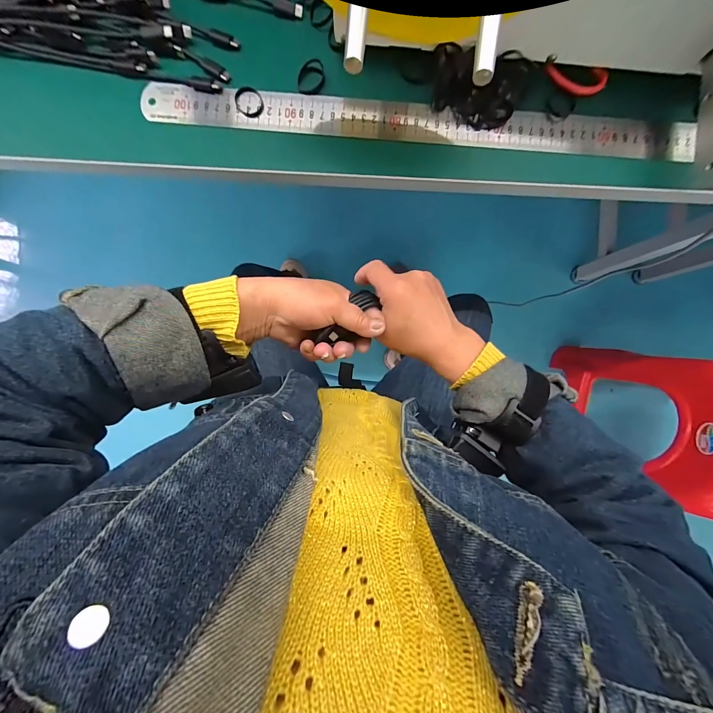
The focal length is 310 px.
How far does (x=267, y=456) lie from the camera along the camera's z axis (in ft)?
0.447

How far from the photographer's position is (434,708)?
103mm

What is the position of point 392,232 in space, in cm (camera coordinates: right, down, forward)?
(12.4, -42.4, 106.8)

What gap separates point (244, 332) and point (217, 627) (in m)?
0.206

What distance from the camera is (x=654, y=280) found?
101.6 centimetres

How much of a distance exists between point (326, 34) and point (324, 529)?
0.419 metres

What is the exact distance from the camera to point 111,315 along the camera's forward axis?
199 mm

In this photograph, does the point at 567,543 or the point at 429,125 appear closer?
the point at 567,543

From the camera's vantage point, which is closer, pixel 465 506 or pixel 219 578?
pixel 219 578

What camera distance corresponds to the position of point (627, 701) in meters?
0.102

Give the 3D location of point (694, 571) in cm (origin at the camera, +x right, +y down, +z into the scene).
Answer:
(20.7, 13.2, 19.2)

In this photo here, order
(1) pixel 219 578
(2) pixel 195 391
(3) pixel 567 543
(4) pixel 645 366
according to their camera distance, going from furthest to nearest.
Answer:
1. (4) pixel 645 366
2. (2) pixel 195 391
3. (3) pixel 567 543
4. (1) pixel 219 578

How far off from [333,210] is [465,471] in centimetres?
103.1

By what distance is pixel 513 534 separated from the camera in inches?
5.69

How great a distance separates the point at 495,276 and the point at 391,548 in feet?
3.747

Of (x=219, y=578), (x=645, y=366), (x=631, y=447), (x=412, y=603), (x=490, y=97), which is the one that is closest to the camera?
(x=219, y=578)

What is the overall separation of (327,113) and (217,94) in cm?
10.7

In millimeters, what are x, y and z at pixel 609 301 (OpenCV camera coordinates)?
(853, -186, 1055)

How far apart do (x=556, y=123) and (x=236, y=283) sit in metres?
0.336

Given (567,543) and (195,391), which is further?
(195,391)

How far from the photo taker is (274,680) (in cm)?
9.8

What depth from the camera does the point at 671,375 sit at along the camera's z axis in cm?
73.3

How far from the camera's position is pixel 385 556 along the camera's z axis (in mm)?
142
